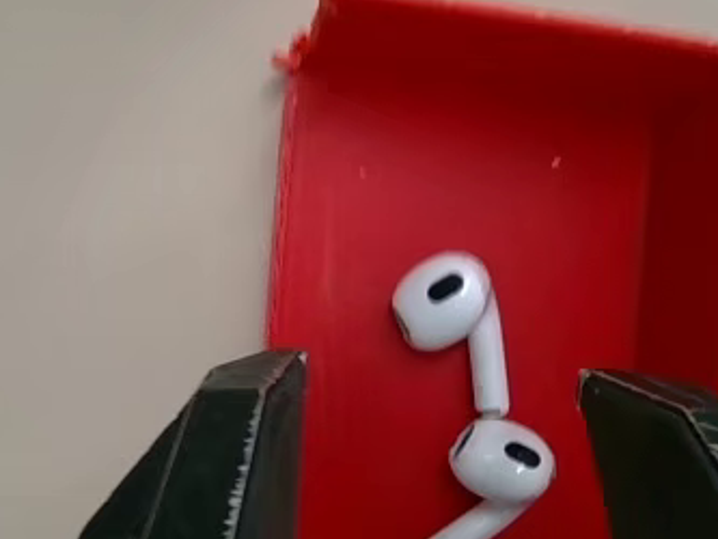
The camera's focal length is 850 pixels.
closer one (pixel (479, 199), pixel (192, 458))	Pixel (192, 458).
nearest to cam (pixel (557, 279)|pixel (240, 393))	Pixel (240, 393).
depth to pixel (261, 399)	3 in.
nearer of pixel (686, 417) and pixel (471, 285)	Pixel (686, 417).
